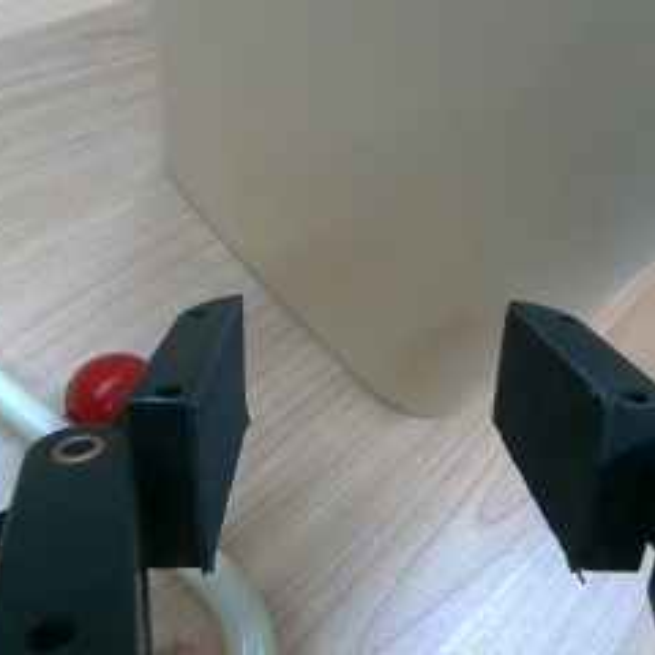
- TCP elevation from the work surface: 6.0 cm
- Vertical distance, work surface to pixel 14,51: 0.0 cm
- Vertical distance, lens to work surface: 15.9 cm
